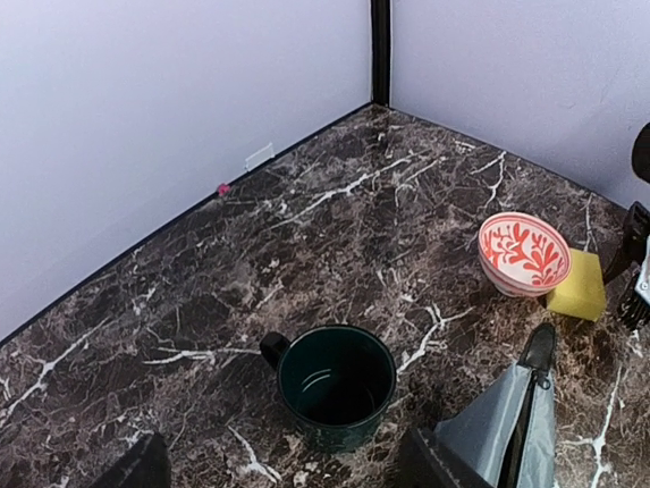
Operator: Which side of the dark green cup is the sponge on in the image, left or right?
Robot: Right
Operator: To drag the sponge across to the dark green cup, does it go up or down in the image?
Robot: Down
